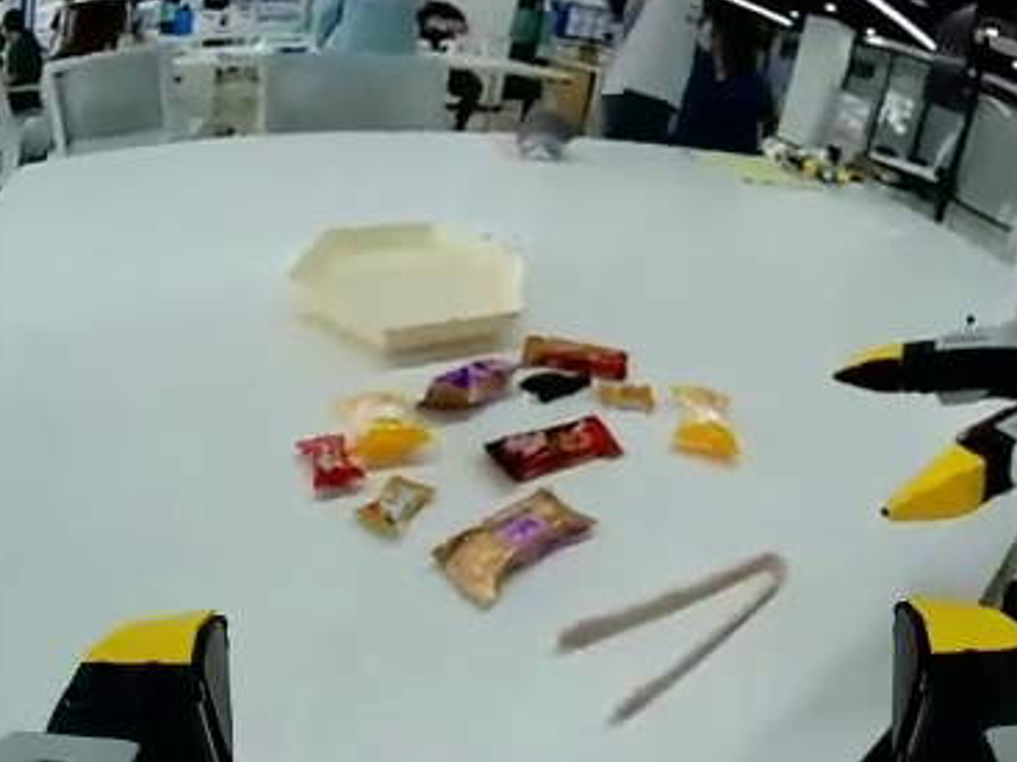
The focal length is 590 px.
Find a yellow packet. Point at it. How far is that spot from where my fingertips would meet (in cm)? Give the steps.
Where the fingertips would meet: pixel (538, 567), depth ~ 12.4 cm
Yellow packet: pixel (383, 430), depth ~ 33.3 cm
Forward = object depth - fingertip depth = 33.3 - 12.4 = 20.9 cm
Right of the fingertips ~ -9.5 cm
Down from the fingertips ~ 0.2 cm
Straight-line distance = sqrt(forward**2 + right**2 + down**2) = sqrt(20.9**2 + (-9.5)**2 + 0.2**2) = 23.0 cm
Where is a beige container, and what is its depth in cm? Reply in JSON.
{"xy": [403, 286], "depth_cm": 52.1}
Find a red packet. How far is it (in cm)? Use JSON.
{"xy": [555, 447], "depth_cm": 36.0}
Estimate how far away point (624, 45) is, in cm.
153.2
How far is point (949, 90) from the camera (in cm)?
164.6
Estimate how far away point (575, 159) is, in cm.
113.7
